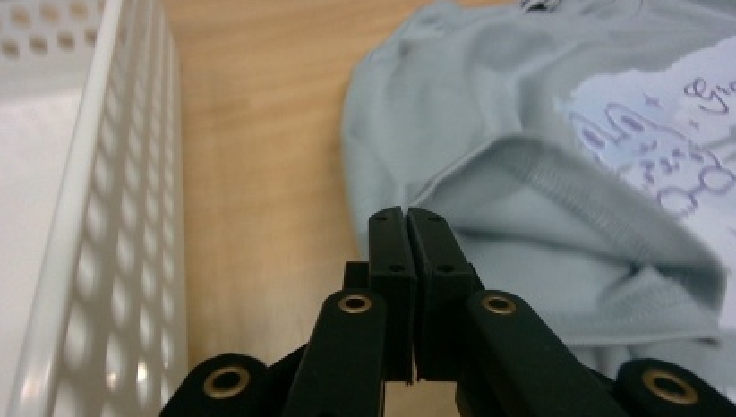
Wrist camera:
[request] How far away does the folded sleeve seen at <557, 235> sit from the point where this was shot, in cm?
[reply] In this image, the depth of the folded sleeve seen at <557, 235> is roughly 16.0 centimetres.
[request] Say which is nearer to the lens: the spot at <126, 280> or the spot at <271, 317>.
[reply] Between the spot at <271, 317> and the spot at <126, 280>, the nearer to the camera turns out to be the spot at <126, 280>.
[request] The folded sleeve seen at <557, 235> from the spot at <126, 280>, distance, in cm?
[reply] Measured point to point, the folded sleeve seen at <557, 235> and the spot at <126, 280> are 15.2 centimetres apart.
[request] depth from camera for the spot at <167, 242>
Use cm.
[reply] Looking through the camera, the spot at <167, 242> is about 14.1 centimetres away.
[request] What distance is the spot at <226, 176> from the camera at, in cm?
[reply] From the lens, the spot at <226, 176> is about 19.0 centimetres away.
